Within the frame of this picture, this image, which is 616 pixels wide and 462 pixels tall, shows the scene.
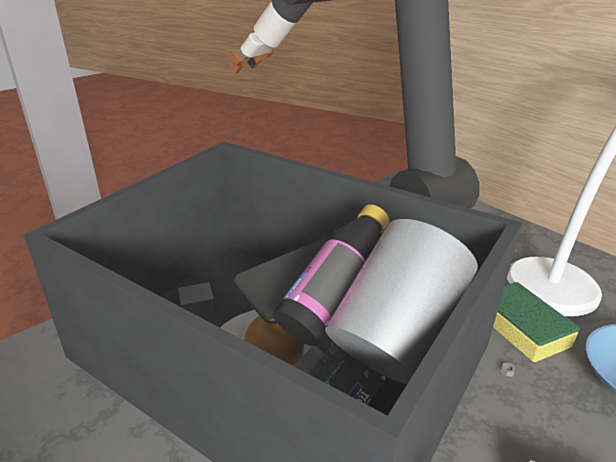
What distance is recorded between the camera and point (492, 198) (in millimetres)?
968

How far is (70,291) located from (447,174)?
434 millimetres

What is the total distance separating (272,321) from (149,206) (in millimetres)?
226

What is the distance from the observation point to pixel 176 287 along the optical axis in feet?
2.22

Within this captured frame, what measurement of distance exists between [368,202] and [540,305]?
0.806 ft

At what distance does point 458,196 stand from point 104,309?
0.41 meters

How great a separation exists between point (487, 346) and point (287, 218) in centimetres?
29.7

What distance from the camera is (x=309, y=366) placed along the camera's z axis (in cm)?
43.4

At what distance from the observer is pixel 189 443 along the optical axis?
0.47 m

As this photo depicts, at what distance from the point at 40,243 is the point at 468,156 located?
783mm

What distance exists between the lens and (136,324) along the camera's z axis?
0.42m

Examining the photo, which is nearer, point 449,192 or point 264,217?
point 449,192

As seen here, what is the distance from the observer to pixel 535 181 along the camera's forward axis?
0.89 meters

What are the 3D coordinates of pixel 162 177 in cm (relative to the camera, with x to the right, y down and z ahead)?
(-17.9, -6.6, 59.7)

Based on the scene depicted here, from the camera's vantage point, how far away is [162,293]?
2.165 ft

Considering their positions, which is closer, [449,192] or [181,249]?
[449,192]

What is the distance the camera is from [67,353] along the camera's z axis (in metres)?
0.56

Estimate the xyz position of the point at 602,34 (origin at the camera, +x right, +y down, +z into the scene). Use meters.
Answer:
(0.429, -0.287, 0.738)

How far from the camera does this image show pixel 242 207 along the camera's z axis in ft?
2.34

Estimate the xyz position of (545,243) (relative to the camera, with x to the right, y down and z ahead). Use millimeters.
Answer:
(372, 19, 788)
